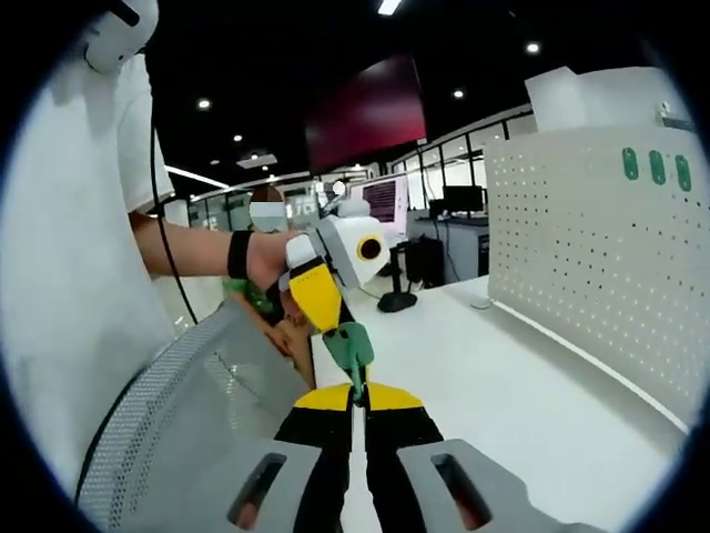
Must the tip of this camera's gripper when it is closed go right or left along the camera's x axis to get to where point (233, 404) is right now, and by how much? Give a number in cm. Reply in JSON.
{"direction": "left", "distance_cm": 14.2}

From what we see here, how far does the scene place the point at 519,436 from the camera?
0.17 m

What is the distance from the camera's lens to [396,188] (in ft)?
2.62

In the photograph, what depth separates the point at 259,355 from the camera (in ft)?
0.87

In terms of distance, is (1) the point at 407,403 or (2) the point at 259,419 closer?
(1) the point at 407,403

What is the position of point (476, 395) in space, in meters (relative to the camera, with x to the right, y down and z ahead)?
(0.160, 0.164, 0.259)

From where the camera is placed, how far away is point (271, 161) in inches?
192.23

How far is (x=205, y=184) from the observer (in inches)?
182.97

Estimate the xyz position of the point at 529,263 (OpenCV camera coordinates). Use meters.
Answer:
(0.336, -0.022, 0.372)

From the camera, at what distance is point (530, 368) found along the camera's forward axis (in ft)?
0.90

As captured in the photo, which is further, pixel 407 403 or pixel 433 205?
pixel 433 205

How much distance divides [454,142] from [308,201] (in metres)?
3.55

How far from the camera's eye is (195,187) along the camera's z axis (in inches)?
181.03

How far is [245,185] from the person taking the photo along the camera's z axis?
5.01 meters

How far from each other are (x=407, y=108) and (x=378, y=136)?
0.14 meters

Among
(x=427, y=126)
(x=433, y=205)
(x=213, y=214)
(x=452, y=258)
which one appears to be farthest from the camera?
(x=213, y=214)

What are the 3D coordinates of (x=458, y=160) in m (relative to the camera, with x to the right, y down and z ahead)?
(2.140, -2.444, 4.263)

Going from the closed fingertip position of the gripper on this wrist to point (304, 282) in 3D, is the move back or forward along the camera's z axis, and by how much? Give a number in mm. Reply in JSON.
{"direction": "forward", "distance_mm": 18}

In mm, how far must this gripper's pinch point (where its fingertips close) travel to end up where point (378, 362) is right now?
259

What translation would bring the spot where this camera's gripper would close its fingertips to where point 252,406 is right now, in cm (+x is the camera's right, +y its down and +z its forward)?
(-13.1, 9.3, 8.7)

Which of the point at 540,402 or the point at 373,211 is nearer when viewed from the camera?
the point at 540,402

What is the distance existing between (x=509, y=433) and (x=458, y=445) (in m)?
0.24

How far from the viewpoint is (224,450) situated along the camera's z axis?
14.7 centimetres

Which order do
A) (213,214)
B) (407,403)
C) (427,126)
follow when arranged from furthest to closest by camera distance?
(213,214), (427,126), (407,403)

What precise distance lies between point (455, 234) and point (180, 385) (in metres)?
2.44

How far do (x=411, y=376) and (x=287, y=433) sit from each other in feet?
0.99
